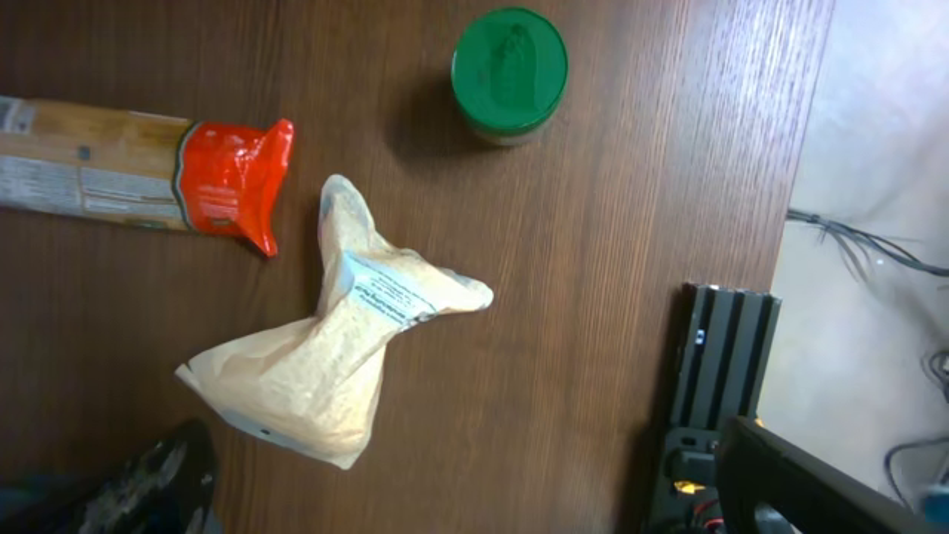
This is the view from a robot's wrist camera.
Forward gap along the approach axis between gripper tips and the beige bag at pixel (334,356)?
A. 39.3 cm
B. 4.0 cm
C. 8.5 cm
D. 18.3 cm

D

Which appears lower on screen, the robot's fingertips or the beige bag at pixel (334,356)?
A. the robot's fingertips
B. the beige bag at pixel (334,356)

A

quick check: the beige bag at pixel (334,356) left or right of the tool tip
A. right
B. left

B

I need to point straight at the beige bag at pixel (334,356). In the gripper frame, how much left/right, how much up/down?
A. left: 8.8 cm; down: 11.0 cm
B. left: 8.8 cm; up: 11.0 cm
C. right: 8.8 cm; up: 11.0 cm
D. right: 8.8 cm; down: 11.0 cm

A

